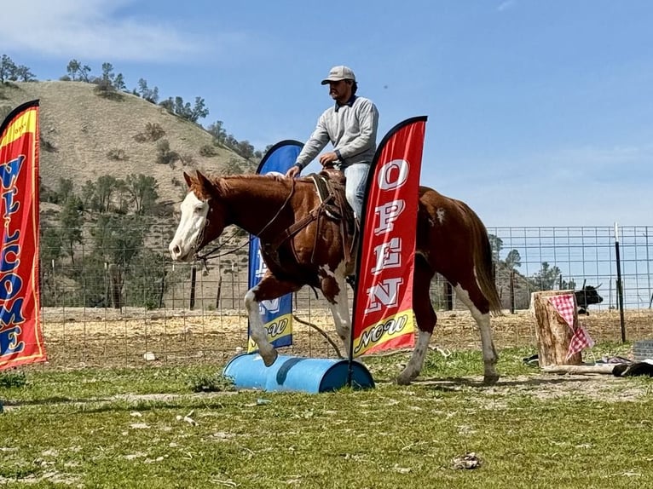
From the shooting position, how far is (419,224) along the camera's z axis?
380 inches

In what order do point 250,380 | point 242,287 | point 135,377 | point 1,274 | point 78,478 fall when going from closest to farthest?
point 78,478 → point 1,274 → point 250,380 → point 135,377 → point 242,287

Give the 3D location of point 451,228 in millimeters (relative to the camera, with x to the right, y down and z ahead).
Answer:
(1355, -171, 9781)

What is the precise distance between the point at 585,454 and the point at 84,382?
7.04 metres

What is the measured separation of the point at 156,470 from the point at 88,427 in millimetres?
1644

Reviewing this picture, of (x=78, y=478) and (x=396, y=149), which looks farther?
(x=396, y=149)

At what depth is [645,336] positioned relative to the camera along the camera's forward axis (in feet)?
59.3

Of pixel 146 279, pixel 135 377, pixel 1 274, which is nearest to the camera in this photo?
pixel 1 274

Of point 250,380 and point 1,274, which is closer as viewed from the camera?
point 1,274

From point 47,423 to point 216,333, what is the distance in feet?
39.5

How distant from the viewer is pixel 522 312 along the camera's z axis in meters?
25.6

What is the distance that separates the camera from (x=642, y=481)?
4.65m

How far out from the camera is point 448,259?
387 inches

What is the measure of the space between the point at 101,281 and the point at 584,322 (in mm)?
15870

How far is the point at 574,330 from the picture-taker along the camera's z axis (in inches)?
459

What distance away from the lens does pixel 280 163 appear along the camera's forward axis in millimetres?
11656

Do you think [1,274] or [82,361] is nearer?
[1,274]

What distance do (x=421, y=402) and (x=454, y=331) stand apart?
38.2 ft

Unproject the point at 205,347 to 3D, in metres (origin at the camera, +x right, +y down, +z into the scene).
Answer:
(-2.21, 1.88, 16.52)

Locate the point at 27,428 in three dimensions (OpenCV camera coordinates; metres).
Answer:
(-2.17, 1.34, 6.56)

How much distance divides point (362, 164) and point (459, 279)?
5.60 ft

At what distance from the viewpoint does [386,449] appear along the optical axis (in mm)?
5590

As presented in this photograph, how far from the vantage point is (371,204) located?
8.64 m
